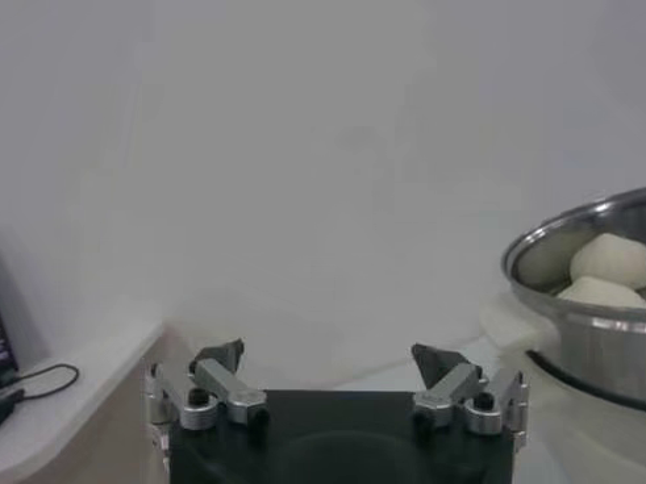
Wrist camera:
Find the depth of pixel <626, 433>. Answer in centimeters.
31.1 cm
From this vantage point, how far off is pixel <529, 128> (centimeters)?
65.9 cm
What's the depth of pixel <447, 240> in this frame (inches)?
27.4 in
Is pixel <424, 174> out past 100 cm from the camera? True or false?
false
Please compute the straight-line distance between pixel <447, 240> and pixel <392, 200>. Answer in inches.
4.3 in
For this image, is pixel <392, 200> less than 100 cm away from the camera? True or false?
true
